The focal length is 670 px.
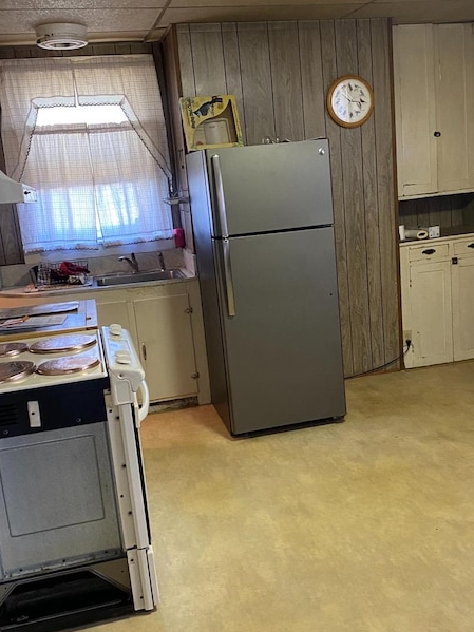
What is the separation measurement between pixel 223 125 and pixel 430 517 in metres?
2.44

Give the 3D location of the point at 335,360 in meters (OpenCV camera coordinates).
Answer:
(0.55, 0.25, 3.70)

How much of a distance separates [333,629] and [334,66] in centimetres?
322

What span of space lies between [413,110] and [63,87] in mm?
2264

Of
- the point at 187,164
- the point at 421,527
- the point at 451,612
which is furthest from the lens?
the point at 187,164

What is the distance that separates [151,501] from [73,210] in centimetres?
212

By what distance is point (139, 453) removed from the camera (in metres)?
2.23

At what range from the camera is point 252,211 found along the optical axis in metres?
3.45

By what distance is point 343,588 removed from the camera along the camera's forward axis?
7.59 feet

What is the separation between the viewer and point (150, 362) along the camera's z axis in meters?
4.15

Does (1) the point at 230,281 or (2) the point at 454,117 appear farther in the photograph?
(2) the point at 454,117

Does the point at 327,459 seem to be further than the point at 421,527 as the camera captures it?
Yes

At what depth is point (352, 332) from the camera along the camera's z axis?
4.43 m

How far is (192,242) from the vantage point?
14.0 feet

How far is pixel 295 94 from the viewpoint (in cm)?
405

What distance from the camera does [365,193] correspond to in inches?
168

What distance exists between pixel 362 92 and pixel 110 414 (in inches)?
114

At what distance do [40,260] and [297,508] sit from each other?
2.47 meters

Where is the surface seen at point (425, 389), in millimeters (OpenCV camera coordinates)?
(1203, 470, 4174)

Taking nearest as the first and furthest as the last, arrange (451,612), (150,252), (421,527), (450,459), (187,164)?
(451,612) < (421,527) < (450,459) < (187,164) < (150,252)

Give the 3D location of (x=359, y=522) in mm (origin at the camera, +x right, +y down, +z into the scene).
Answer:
(504, 850, 2711)

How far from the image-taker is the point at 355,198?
426 cm

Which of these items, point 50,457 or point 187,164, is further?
point 187,164
